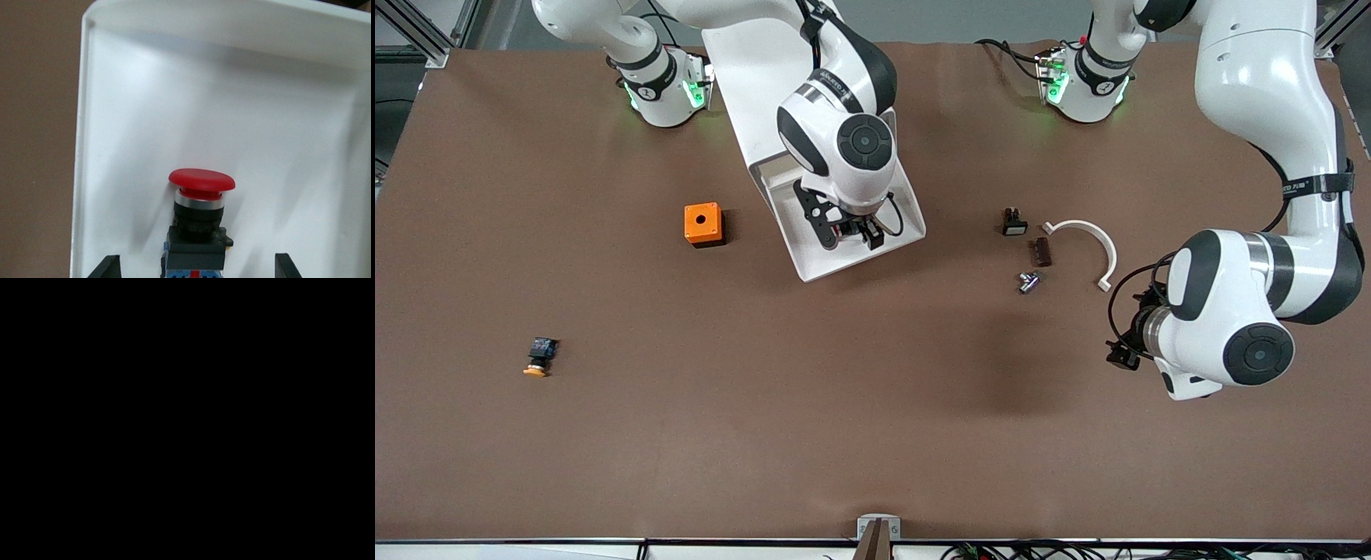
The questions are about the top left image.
In the wrist cam view, is the button at (197, 237) up or down from where the gripper points, and by how much? Give it in cm. Number only. Positive means down. -1.6
